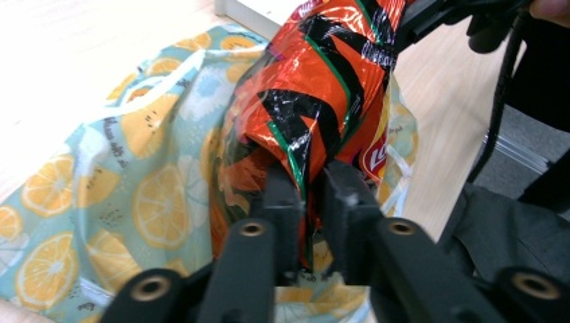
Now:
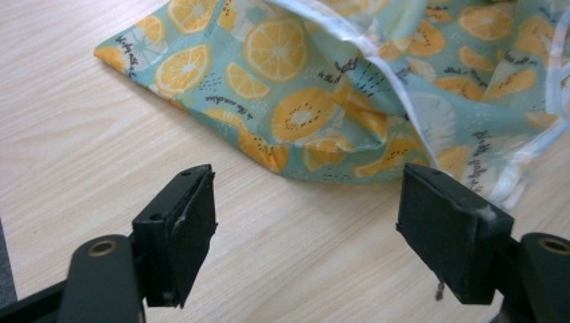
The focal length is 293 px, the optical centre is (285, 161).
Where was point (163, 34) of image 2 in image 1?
[20, 225]
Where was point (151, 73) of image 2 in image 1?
[11, 280]
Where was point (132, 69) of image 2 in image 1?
out of view
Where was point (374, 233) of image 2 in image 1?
out of view
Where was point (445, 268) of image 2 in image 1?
on the gripper
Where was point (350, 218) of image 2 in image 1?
out of view
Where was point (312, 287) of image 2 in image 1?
out of view
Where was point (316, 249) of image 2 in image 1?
out of view
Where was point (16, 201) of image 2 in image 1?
out of view
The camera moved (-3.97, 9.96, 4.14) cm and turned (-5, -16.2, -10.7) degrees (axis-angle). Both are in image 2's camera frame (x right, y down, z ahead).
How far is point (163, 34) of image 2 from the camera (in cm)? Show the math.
In image 1: (20, 225)
Lens distortion: small
Corrected for the turn = (20, 225) rotated by (5, 16.2, 10.7) degrees = (140, 156)
Shift in y = 156 − 34 = 122 px
Pixels from centre = 156 − 161 = -5 px
Depth = (focal length × move down − pixels from centre × move ahead) ÷ shift = (293 × 9.96 − (-5) × 4.14) ÷ 122 = (2918.28 − (-20.7)) ÷ 122 = 2938.98 ÷ 122 = 24.1 cm
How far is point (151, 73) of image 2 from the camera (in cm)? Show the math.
In image 1: (11, 280)
Lens distortion: small
Corrected for the turn = (11, 280) rotated by (5, 16.2, 10.7) degrees = (129, 197)
Shift in y = 197 − 73 = 124 px
Pixels from centre = 197 − 161 = 36 px
Depth = (focal length × move down − pixels from centre × move ahead) ÷ shift = (293 × 9.96 − 36 × 4.14) ÷ 124 = (2918.28 − 149.04) ÷ 124 = 2769.24 ÷ 124 = 22.3 cm
